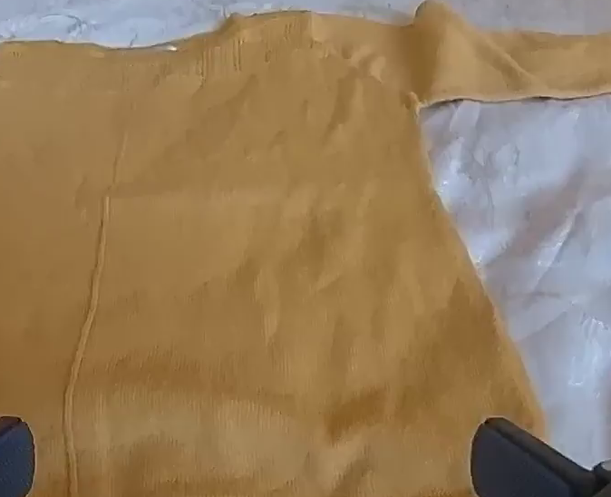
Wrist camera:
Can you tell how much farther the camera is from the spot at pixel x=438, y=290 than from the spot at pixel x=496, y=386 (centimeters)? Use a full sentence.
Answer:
The spot at pixel x=438, y=290 sits deeper in the scene than the spot at pixel x=496, y=386, by 4.7 cm.
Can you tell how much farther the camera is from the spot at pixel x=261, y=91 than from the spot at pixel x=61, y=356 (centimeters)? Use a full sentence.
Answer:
The spot at pixel x=261, y=91 sits deeper in the scene than the spot at pixel x=61, y=356, by 18.4 cm.
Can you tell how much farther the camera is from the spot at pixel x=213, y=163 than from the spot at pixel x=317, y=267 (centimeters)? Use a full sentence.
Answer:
The spot at pixel x=213, y=163 sits deeper in the scene than the spot at pixel x=317, y=267, by 7.3 cm.
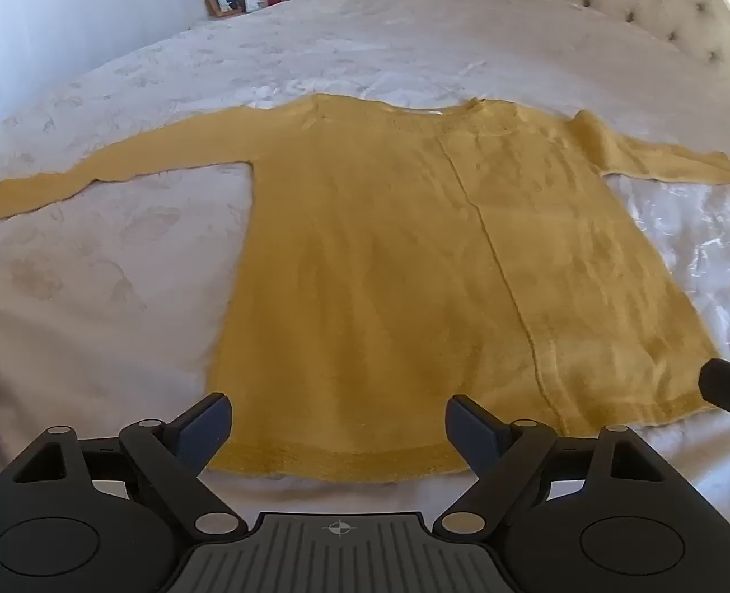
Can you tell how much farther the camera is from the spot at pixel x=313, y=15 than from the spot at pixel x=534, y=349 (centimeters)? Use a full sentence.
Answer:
The spot at pixel x=313, y=15 sits deeper in the scene than the spot at pixel x=534, y=349, by 65.7 cm.
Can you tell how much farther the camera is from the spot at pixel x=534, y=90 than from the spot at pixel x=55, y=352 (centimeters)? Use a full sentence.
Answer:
The spot at pixel x=534, y=90 sits deeper in the scene than the spot at pixel x=55, y=352, by 36.2 cm.
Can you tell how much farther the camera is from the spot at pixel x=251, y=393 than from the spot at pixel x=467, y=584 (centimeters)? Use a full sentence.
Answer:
The spot at pixel x=251, y=393 sits deeper in the scene than the spot at pixel x=467, y=584, by 19.1 cm.
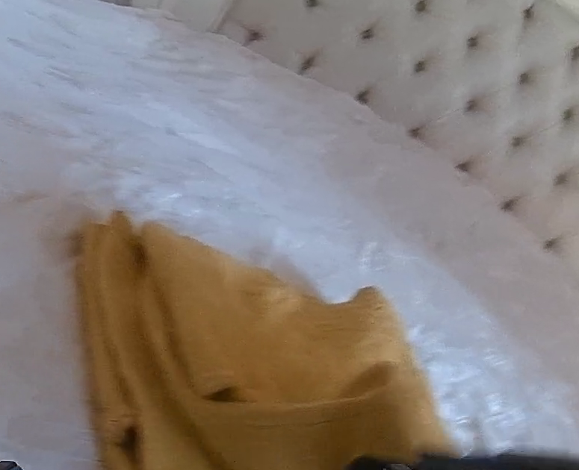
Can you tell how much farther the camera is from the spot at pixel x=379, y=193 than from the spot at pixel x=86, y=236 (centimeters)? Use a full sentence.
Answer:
The spot at pixel x=379, y=193 sits deeper in the scene than the spot at pixel x=86, y=236, by 70.0 cm.
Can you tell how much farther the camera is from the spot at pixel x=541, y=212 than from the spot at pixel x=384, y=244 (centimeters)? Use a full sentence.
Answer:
The spot at pixel x=541, y=212 sits deeper in the scene than the spot at pixel x=384, y=244, by 62.5 cm.
